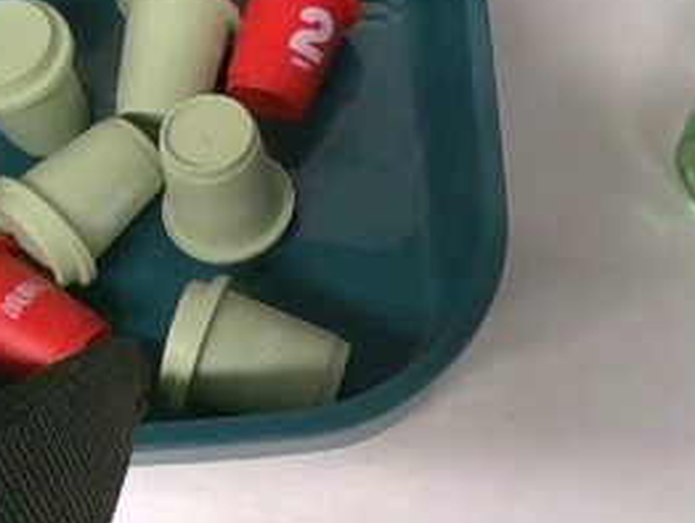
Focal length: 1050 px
[request] how far is point column 529, row 65 from point column 163, row 176 in real life
A rough figure will do.
[reply] 12 centimetres.
[request] I want to know how far point column 592, row 487 is from the camera. A rough figure will do.
[reply] 27 centimetres.
[request] What's the camera's distance to point column 529, row 65? A rough figure will do.
[reply] 33 centimetres.
[request] Which is the more faraway one, point column 14, row 309 or point column 1, row 431?
[reply] Point column 14, row 309.
[request] Work out how far point column 367, row 367 is from the camera's viewpoint. A rough figure will do.
[reply] 28 centimetres.
[request] Check whether the distance from the camera to point column 163, row 176 is below 10 centimetres. Write 1 for yes and 0 for no.
[reply] 0
[request] In three-dimensional space, how far apart are point column 592, row 487 and point column 1, row 431? A rough figure will do.
[reply] 20 centimetres.
